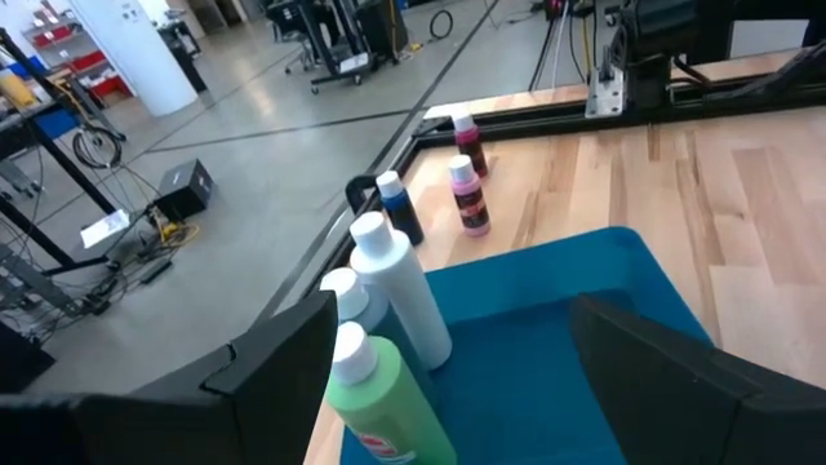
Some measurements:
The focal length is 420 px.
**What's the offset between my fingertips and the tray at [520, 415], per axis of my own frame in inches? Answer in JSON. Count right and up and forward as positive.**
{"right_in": 2.9, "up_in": -7.6, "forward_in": 6.6}

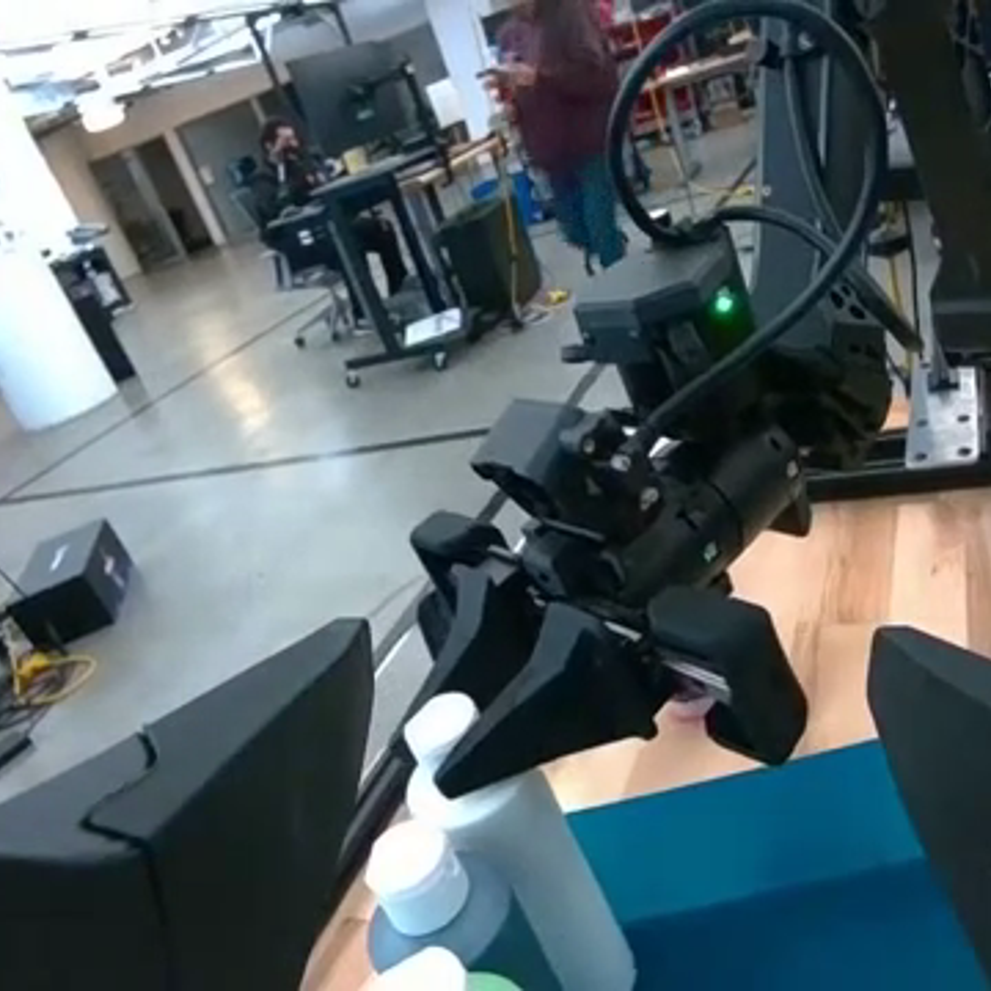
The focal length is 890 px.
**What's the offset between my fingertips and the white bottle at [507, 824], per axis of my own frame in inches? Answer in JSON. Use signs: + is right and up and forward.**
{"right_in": -0.9, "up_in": -6.3, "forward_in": 6.4}

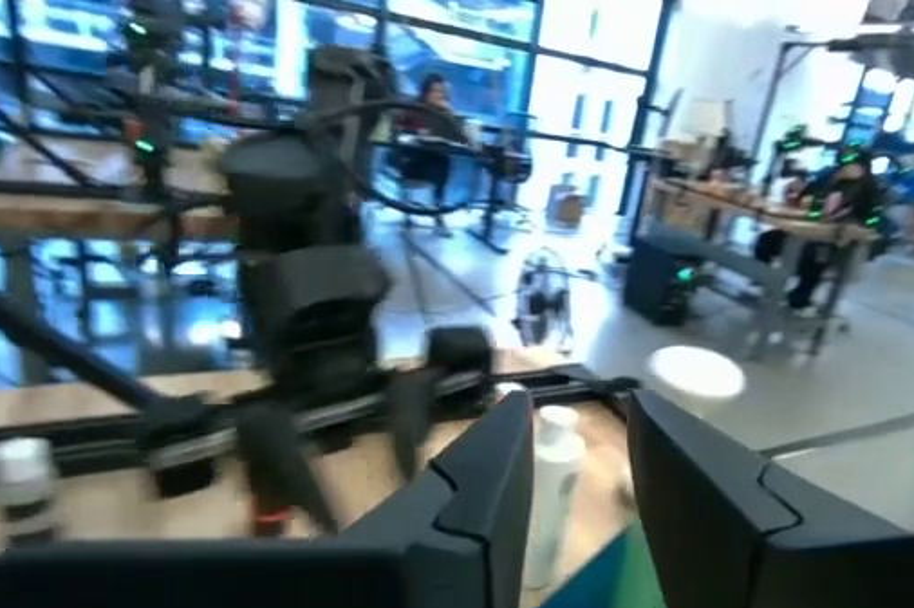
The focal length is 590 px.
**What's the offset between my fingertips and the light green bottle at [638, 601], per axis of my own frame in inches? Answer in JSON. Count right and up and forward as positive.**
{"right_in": 2.8, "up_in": -12.6, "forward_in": 10.3}

